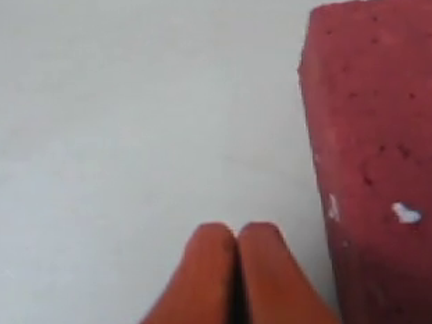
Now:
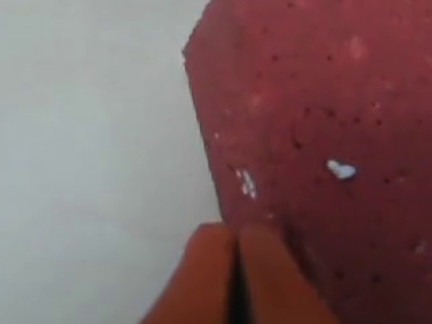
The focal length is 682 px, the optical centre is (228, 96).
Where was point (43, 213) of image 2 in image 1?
[195, 139]
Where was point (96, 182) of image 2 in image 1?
[241, 116]
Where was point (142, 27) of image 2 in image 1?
out of view
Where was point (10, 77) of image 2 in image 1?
[173, 20]
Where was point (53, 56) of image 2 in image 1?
[210, 2]
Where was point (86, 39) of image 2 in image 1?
out of view
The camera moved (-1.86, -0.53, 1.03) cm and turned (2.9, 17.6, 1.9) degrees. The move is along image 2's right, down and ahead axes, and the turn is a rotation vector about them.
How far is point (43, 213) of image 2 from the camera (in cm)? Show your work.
In image 1: (195, 139)
Lens distortion: small
With the camera's turn undone = (195, 139) rotated by (-2.9, -17.6, -1.9) degrees = (-24, 183)
Parallax in x = -24 - 43 = -67 px
Pixels from centre = -24 - 228 = -252 px
Depth = (focal length * move right - pixels from centre * move ahead) / parallax = (682 * (-1.86) - (-252) * 1.03) / (-67) = (-1268.52 - (-259.56)) / (-67) = -1008.96 / (-67) = 15.1 cm
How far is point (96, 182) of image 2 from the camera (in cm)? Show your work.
In image 1: (241, 116)
Lens distortion: small
With the camera's turn undone = (241, 116) rotated by (-2.9, -17.6, -1.9) degrees = (27, 156)
Parallax in x = 27 - 96 = -69 px
Pixels from centre = 27 - 228 = -201 px
Depth = (focal length * move right - pixels from centre * move ahead) / parallax = (682 * (-1.86) - (-201) * 1.03) / (-69) = (-1268.52 - (-207.03)) / (-69) = -1061.49 / (-69) = 15.4 cm
